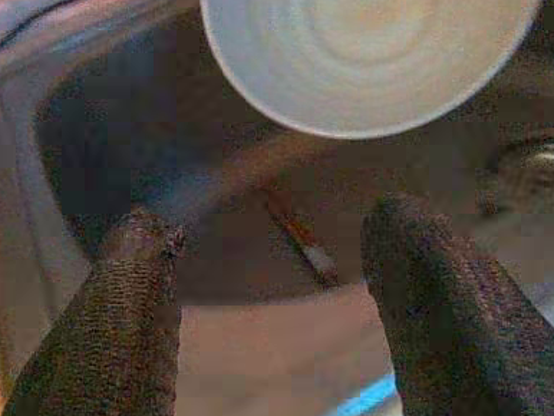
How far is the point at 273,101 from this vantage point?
292mm

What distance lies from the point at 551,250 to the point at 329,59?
0.162m

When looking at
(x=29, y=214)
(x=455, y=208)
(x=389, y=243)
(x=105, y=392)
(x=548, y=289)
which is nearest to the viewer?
(x=105, y=392)

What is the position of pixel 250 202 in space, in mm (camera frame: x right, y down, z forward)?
(-25, -4, 522)

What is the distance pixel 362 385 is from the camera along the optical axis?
172mm

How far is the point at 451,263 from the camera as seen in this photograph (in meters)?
0.079

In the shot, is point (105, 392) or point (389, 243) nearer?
point (105, 392)

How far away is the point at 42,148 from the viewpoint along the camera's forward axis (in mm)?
362

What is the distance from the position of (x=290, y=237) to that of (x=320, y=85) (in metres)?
0.203

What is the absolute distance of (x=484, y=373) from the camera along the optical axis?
0.067 meters

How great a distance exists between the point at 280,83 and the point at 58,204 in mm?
133

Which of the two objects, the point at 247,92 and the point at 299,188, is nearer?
the point at 247,92

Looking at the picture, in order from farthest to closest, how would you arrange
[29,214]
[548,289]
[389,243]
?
[29,214], [548,289], [389,243]

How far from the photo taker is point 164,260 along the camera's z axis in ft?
0.279

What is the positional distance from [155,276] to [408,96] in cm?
23.2

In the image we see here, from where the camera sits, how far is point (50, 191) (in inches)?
12.04

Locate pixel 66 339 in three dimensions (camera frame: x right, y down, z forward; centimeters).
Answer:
(-2.5, 1.6, 6.7)

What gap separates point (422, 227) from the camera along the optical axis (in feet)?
0.292

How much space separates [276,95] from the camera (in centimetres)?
29.7

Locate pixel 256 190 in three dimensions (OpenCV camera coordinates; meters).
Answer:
(-0.021, -0.016, 0.532)

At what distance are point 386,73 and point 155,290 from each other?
0.249 m

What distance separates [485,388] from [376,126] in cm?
22.4

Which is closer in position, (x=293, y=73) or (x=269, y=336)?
(x=269, y=336)
